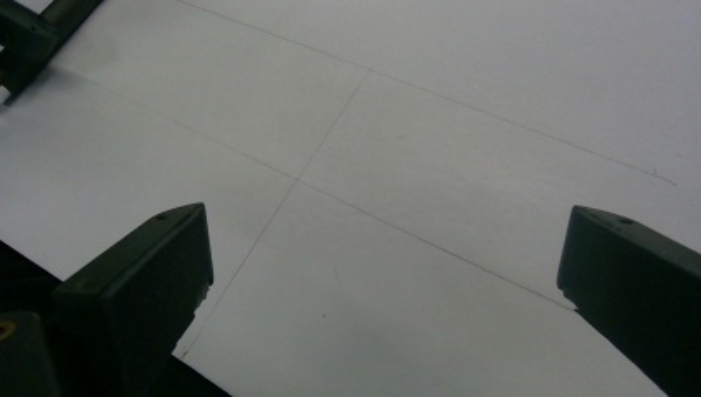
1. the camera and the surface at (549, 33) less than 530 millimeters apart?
yes
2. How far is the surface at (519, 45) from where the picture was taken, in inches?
The distance from the camera to the surface at (519, 45) is 9.6 inches.
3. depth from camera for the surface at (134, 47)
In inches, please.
Measured from the camera, the surface at (134, 47) is 10.2 inches away.
